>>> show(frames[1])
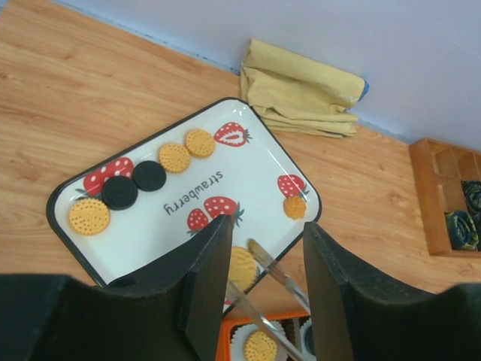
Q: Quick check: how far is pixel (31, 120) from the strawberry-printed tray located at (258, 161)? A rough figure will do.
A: 13 in or so.
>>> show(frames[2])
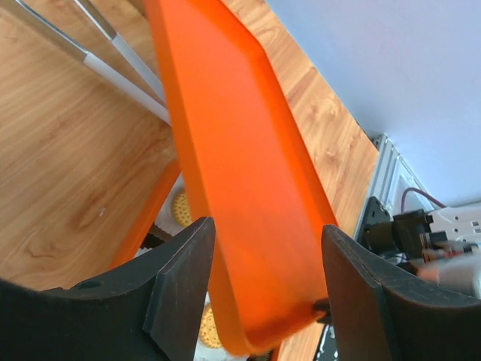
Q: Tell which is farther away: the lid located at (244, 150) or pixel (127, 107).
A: Farther: pixel (127, 107)
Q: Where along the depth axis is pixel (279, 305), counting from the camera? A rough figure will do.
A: It's 9 in away.
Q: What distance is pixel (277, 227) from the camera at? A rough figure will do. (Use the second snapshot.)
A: Roughly 11 in.
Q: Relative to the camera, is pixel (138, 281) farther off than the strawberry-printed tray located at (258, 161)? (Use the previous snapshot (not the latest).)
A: no
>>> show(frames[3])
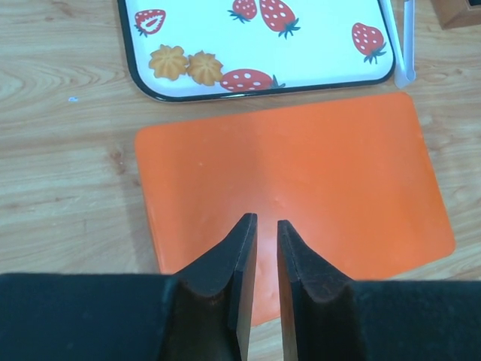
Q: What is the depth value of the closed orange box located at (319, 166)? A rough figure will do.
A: 13 in from the camera.
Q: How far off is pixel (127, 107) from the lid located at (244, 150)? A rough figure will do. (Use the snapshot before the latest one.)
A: Around 8 in, point to point.
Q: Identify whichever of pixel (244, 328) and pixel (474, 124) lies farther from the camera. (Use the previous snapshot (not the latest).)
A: That would be pixel (474, 124).
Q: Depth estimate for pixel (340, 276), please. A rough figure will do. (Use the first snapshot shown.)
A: Its depth is about 3 in.
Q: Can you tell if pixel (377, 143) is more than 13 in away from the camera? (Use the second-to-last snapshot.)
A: yes
